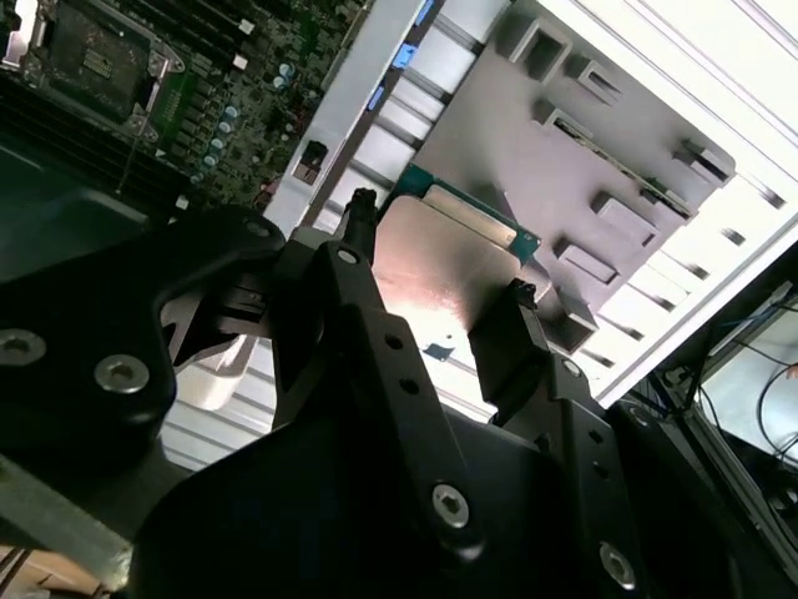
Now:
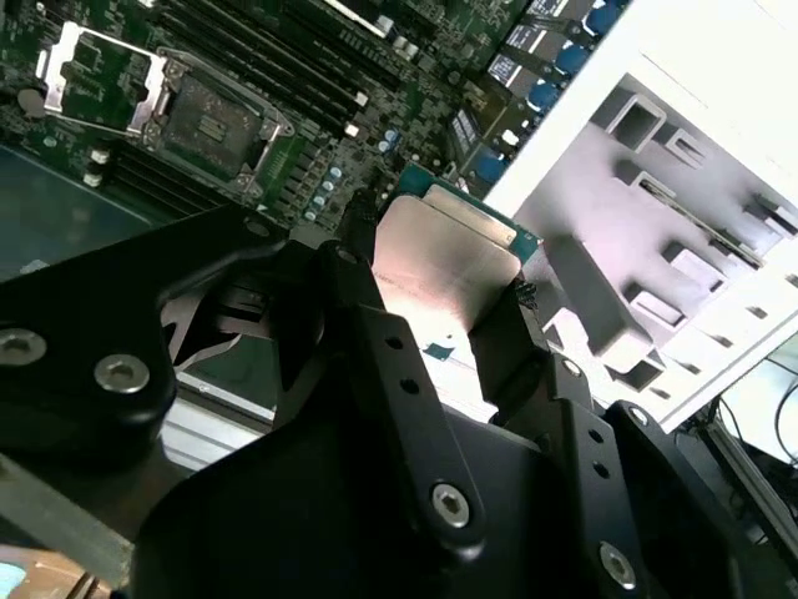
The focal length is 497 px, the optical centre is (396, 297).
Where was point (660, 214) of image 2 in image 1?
[582, 159]
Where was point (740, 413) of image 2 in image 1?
[718, 401]
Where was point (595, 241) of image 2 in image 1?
[516, 191]
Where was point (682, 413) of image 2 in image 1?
[625, 383]
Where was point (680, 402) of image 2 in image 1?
[622, 370]
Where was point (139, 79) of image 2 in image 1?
[10, 6]
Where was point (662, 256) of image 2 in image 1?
[590, 207]
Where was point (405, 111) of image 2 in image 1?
[301, 44]
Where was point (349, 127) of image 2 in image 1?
[237, 59]
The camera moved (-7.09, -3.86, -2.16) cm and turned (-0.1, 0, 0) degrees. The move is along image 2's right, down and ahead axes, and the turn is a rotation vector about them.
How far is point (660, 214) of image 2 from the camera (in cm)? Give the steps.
In image 1: (582, 159)
Lens distortion: small
Corrected for the turn = (582, 159) rotated by (0.1, 0, 0) degrees = (582, 158)
Parallax in x = 582 - 660 = -78 px
Pixels from centre = 582 - 396 = 186 px
Depth = (focal length × move right - pixels from centre × move ahead) / parallax = (497 × (-7.09) - 186 × (-2.16)) / (-78) = (-3523.73 - (-401.76)) / (-78) = -3121.97 / (-78) = 40.0 cm
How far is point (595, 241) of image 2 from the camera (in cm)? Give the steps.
In image 1: (516, 191)
Lens distortion: small
Corrected for the turn = (516, 191) rotated by (0.1, 0, 0) degrees = (516, 190)
Parallax in x = 516 - 595 = -79 px
Pixels from centre = 516 - 396 = 120 px
Depth = (focal length × move right - pixels from centre × move ahead) / parallax = (497 × (-7.09) - 120 × (-2.16)) / (-79) = (-3523.73 - (-259.2)) / (-79) = -3264.53 / (-79) = 41.3 cm
